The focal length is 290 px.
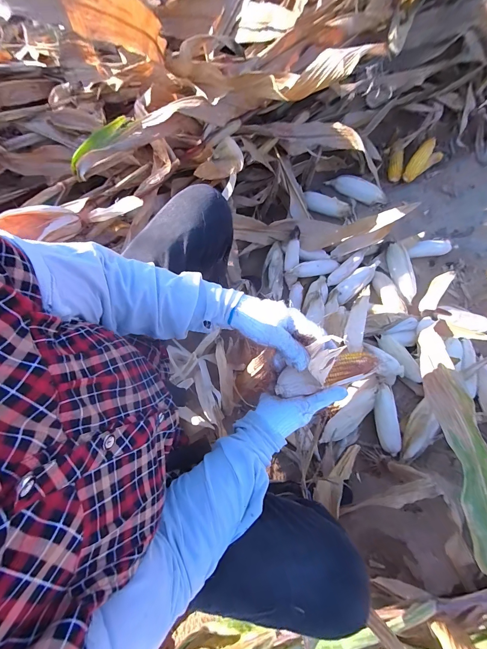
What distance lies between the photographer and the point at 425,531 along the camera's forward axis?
28.04 inches

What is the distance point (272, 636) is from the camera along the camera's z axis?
1.658 feet

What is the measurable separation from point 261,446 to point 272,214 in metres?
0.851

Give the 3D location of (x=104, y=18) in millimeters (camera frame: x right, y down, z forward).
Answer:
(-237, -518, 497)

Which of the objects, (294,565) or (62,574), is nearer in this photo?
(62,574)

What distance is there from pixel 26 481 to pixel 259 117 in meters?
1.044

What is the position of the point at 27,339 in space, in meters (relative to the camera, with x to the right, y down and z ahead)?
(-0.168, 0.012, 0.220)

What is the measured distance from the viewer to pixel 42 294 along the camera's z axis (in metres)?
0.270

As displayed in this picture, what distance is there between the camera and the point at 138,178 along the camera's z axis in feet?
2.619

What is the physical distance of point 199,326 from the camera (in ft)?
1.408

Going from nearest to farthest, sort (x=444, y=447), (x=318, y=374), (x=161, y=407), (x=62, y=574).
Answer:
(x=62, y=574) < (x=161, y=407) < (x=318, y=374) < (x=444, y=447)

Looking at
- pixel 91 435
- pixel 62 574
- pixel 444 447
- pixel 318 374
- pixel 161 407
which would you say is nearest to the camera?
pixel 62 574

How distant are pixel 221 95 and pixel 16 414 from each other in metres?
0.747

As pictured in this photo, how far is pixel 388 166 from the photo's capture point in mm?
1131

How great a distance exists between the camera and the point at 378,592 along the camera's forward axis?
25.31 inches

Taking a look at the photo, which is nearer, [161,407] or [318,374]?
[161,407]

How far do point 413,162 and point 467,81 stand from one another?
325 millimetres

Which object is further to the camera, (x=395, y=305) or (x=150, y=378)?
(x=395, y=305)

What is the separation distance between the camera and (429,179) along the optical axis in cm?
116.5

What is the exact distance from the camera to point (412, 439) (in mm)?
822

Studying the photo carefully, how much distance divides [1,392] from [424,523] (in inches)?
36.74

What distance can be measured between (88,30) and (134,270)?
43.9 cm

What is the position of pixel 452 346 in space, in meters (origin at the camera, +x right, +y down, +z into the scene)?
(0.661, 0.072, 0.934)
